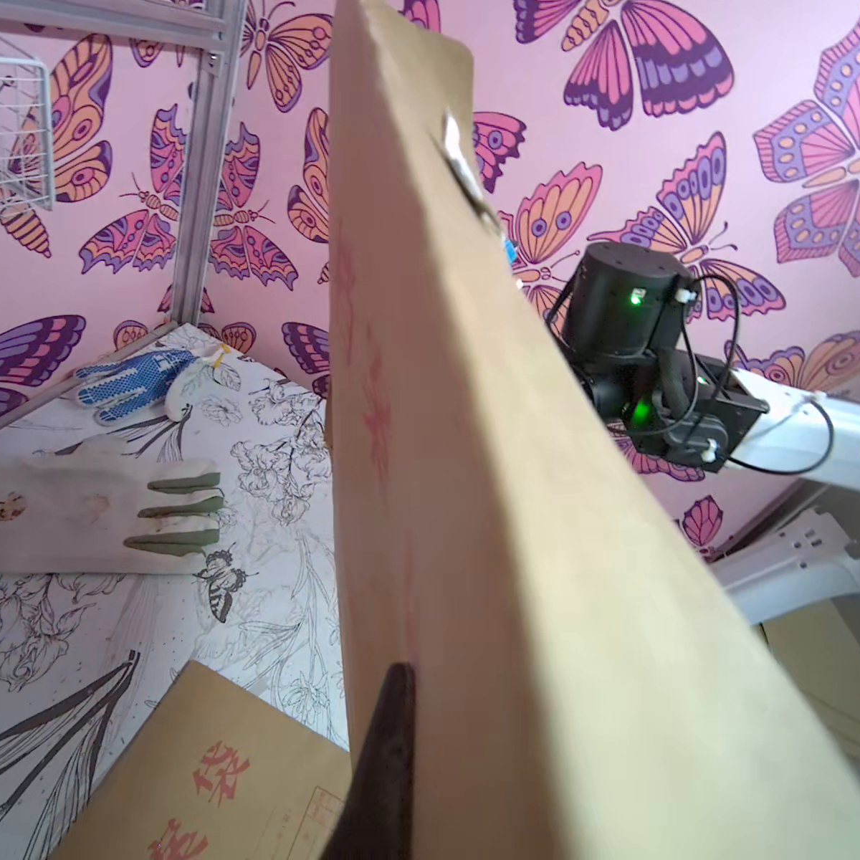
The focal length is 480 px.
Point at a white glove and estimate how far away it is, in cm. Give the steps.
Location: (67, 512)
Edges: (67, 573), (68, 453)
Size in the image = sqrt((68 - 67)^2 + (573 - 453)^2) = 120 px
Actual size ≈ 13.3 cm
Distance from the camera = focal length * actual size / size in the image = 480 * 13.3 / 120 = 53.2 cm
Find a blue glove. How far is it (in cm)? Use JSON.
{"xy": [135, 383], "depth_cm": 66.3}
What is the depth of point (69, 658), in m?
0.427
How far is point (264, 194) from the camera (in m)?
0.731
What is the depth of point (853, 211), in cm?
56.6
